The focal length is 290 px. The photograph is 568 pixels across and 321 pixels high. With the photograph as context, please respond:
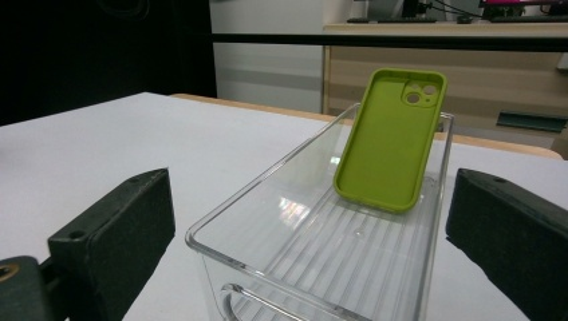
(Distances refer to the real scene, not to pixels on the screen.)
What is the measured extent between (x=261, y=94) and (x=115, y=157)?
1.447 metres

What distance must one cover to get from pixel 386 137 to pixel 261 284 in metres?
0.214

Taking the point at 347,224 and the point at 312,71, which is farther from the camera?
the point at 312,71

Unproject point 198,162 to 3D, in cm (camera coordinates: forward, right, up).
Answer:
(35.8, -10.3, -0.3)

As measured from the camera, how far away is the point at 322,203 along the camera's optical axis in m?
0.271

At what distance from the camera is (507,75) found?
1156mm

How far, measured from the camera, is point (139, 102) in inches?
24.88

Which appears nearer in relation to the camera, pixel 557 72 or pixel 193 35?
pixel 557 72

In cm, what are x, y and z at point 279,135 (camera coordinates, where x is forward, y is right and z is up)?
(43.3, -0.6, 3.6)

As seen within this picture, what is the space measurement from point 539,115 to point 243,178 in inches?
54.10

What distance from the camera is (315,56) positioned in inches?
59.37

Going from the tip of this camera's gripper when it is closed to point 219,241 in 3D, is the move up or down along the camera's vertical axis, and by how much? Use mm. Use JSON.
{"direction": "down", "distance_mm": 38}

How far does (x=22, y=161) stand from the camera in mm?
369

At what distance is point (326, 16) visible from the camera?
142.7 centimetres

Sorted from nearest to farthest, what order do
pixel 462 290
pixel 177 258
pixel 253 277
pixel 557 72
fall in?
1. pixel 253 277
2. pixel 462 290
3. pixel 177 258
4. pixel 557 72

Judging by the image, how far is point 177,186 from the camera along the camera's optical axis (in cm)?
30.6

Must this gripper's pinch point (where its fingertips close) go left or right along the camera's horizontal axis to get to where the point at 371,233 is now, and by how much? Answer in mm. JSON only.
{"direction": "right", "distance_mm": 63}

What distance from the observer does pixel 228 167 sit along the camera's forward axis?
34.4 cm

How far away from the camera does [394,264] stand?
0.673 feet

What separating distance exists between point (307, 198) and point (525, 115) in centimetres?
136.1

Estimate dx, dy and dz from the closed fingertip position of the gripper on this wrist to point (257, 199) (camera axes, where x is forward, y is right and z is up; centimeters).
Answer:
(6.6, -2.4, -1.8)

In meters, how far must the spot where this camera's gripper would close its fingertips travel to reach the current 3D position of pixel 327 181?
0.182

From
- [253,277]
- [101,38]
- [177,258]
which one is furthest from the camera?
[101,38]

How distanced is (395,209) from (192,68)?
1.580 metres

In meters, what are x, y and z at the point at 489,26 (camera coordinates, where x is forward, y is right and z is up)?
(1.126, 0.806, 0.524)

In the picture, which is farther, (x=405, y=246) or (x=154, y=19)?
(x=154, y=19)

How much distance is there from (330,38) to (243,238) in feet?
3.635
